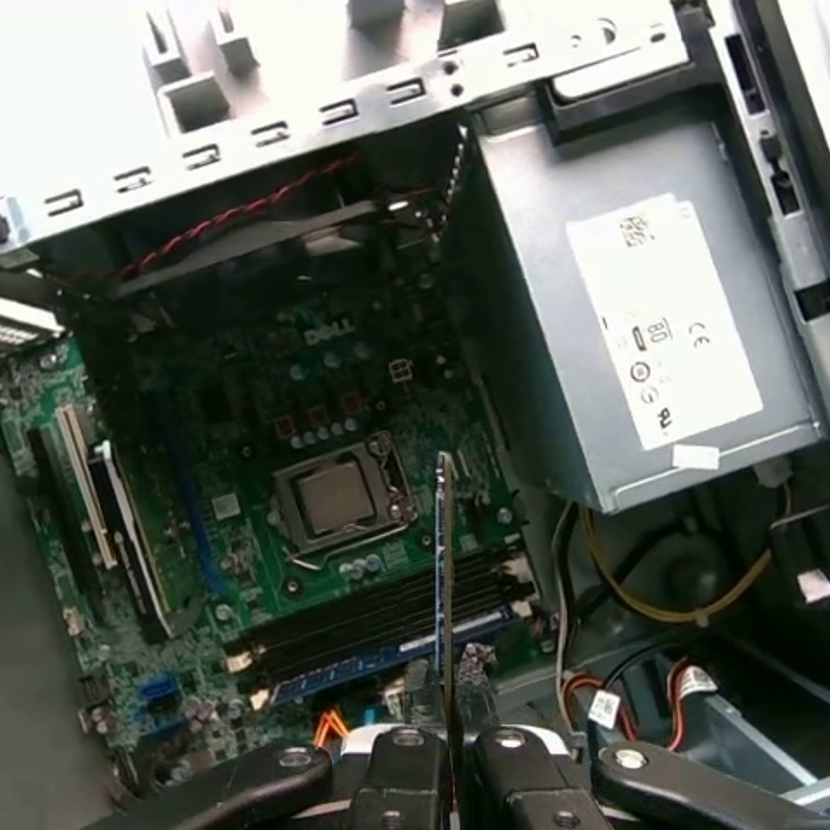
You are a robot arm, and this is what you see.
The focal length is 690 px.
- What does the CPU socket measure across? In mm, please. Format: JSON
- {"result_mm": 66}
